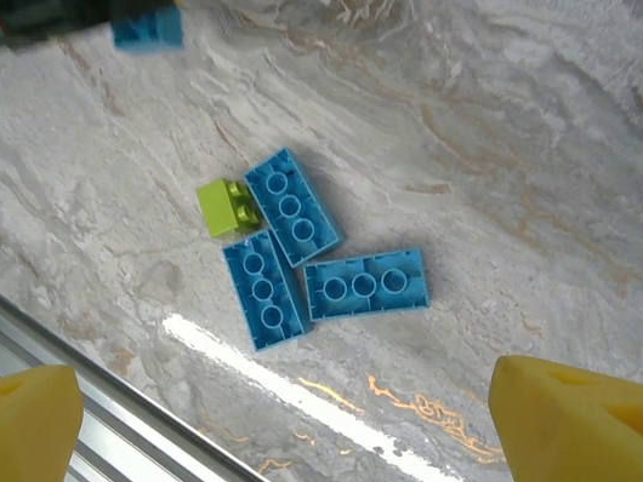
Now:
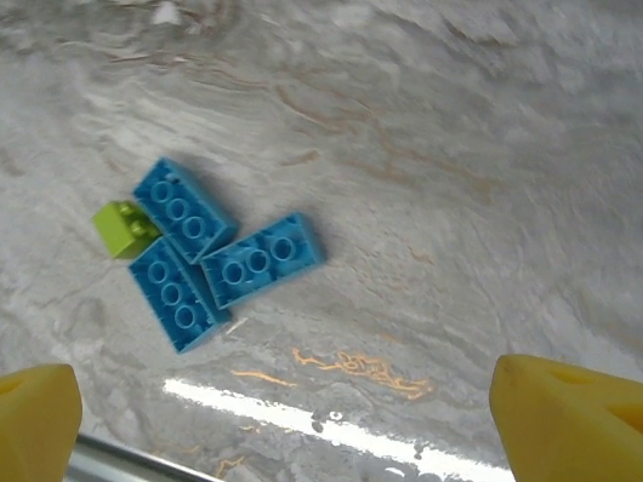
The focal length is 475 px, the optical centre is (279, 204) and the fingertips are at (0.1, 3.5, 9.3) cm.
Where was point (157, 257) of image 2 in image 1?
[254, 247]
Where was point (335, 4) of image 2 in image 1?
[511, 33]
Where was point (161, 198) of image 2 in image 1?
[275, 189]
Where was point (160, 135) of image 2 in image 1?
[282, 118]
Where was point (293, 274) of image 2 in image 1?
[398, 309]
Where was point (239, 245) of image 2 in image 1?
[347, 262]
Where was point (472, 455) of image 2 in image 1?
out of view
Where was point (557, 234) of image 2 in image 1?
out of view
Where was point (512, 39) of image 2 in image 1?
out of view
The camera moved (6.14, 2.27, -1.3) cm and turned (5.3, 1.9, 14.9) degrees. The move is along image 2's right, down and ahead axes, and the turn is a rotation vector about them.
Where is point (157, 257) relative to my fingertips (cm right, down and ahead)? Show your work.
In image 1: (254, 247)
Lens distortion: small
Corrected for the turn = (254, 247) rotated by (-5.3, -1.9, -14.9) degrees = (256, 299)
Parallax in x = 256 − 157 = 99 px
Pixels from centre = 256 − 279 = -23 px
Depth = (focal length × move right − pixels from centre × move ahead) / parallax = (475 × 6.14 − (-23) × (-1.3)) / 99 = (2916.5 − 29.9) / 99 = 2886.6 / 99 = 29.2 cm
Right of the camera = (x − centre x) × depth / focal length = (157 − 279) × 29.2 / 475 = -7.5 cm
Down from the camera = (y − centre y) × depth / focal length = (257 − 204) × 29.2 / 475 = 3.3 cm
From the fingertips = (right, down, depth) − fingertips = (-7.5, 3.3, 29.2) − (0.1, 3.5, 9.3) = (-7.6, -0.2, 19.9) cm
Between the fingers? no
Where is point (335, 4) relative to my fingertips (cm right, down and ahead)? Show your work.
In image 1: (511, 33)
Lens distortion: small
Corrected for the turn = (511, 33) rotated by (-5.3, -1.9, -14.9) degrees = (441, 34)
Parallax in x = 441 − 335 = 106 px
Pixels from centre = 441 − 279 = 162 px
Depth = (focal length × move right − pixels from centre × move ahead) / parallax = (475 × 6.14 − 162 × (-1.3)) / 106 = (2916.5 − (-210.6)) / 106 = 3127.1 / 106 = 29.5 cm
Right of the camera = (x − centre x) × depth / focal length = (335 − 279) × 29.5 / 475 = 3.5 cm
Down from the camera = (y − centre y) × depth / focal length = (4 − 204) × 29.5 / 475 = -12.4 cm
From the fingertips = (right, down, depth) − fingertips = (3.5, -12.4, 29.5) − (0.1, 3.5, 9.3) = (3.4, -15.9, 20.2) cm
Between the fingers? no
